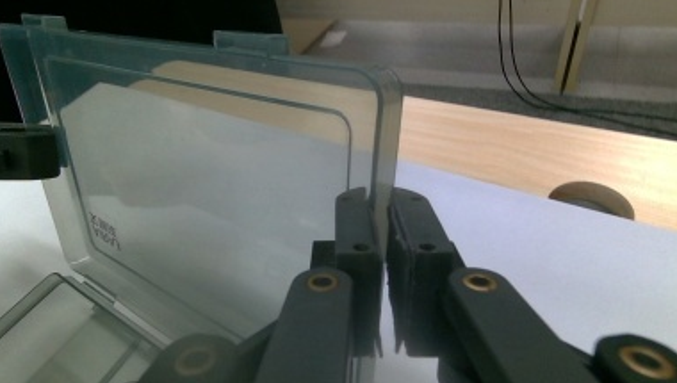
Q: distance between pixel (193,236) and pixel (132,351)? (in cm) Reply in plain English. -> The real-world distance between pixel (193,236) and pixel (132,351) is approximately 9.2cm.
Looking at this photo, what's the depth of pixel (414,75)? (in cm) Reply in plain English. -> The camera is separated from pixel (414,75) by 160.1cm.
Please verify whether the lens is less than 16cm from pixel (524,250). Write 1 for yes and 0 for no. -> 0
